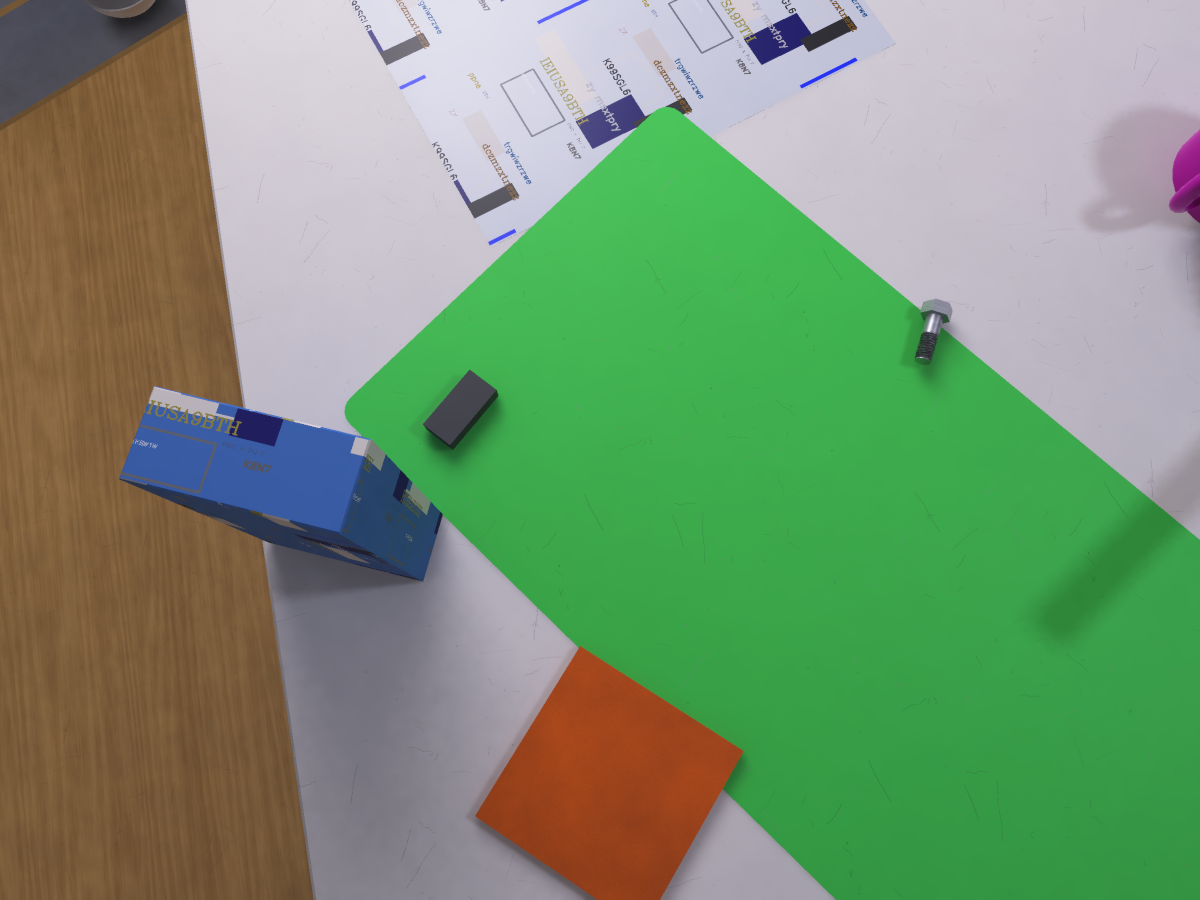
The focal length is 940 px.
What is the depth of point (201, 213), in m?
1.43
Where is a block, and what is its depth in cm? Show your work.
Pixel: (461, 409)
Opposite edges: (437, 437), (484, 381)
Apparent size = √((484 - 437)² + (437 - 381)²) = 73 px
Physical size ≈ 4.2 cm
Distance = focal length × physical size / apparent size = 940 × 4.2 / 73 = 54.1 cm
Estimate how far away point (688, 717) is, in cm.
50.4
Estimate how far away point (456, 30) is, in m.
0.61
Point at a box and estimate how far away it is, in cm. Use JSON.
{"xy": [284, 482], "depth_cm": 36.7}
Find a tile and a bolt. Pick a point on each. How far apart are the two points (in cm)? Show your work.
Tile: pixel (609, 783), depth ≈ 49.6 cm
Bolt: pixel (931, 328), depth ≈ 55.0 cm
Difference across the image ≈ 31.1 cm
Depth difference = 55.0 - 49.6 = 5.4 cm
Distance = √(difference across the image² + depth difference²) = √(31.1² + 5.4²) = 31.6 cm
